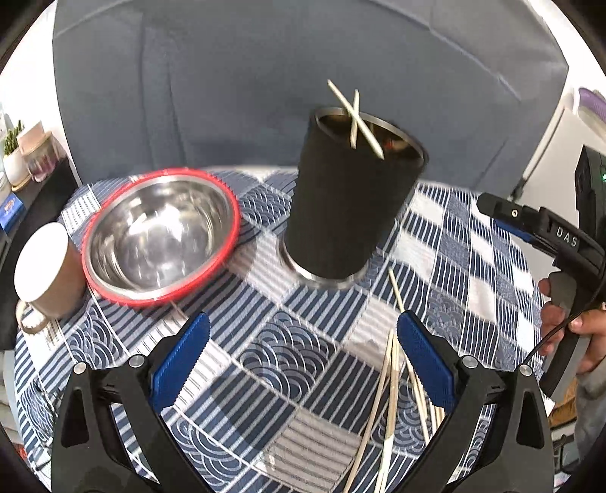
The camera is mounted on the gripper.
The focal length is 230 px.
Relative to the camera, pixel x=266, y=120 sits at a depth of 30.8 cm.
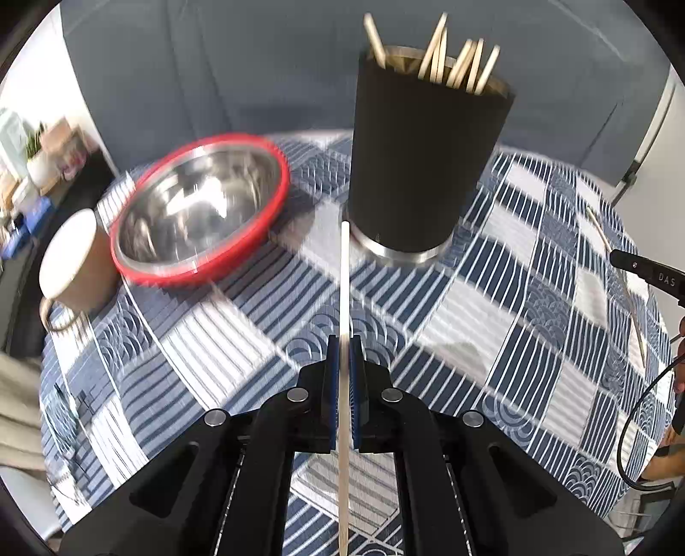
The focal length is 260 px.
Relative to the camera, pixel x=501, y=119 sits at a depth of 11.8 cm.
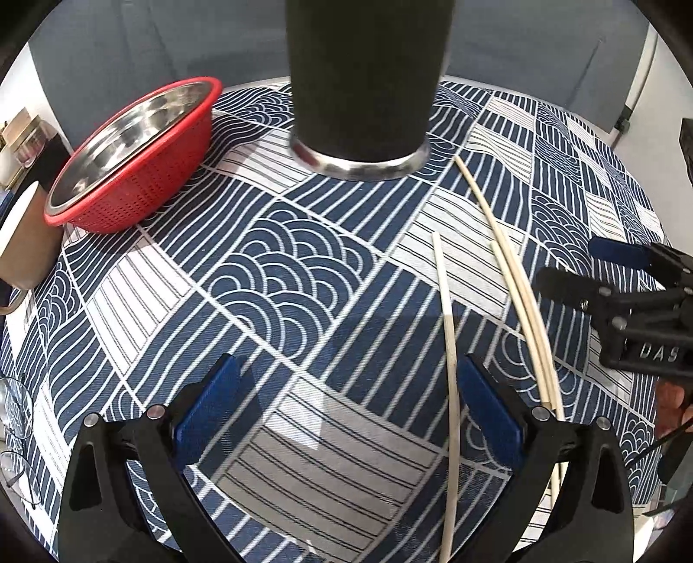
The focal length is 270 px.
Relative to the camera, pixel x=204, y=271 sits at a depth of 13.8 cm.
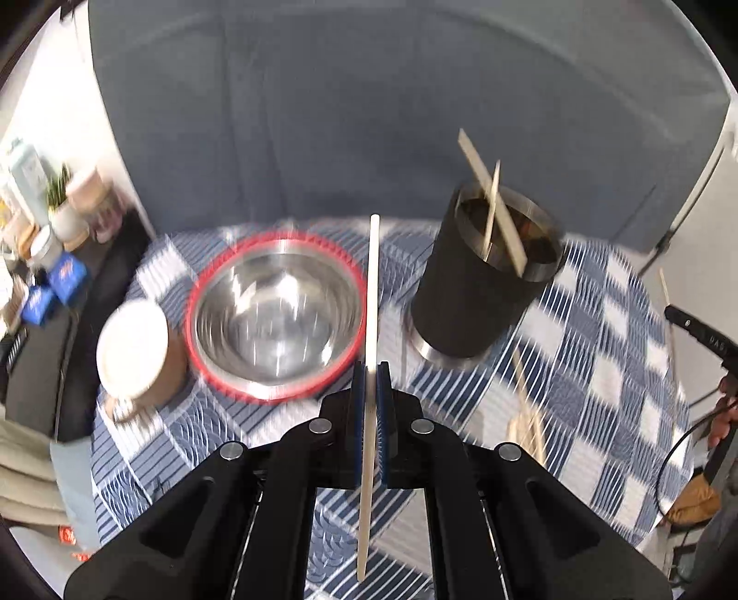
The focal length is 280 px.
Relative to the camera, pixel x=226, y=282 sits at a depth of 28.1 cm.
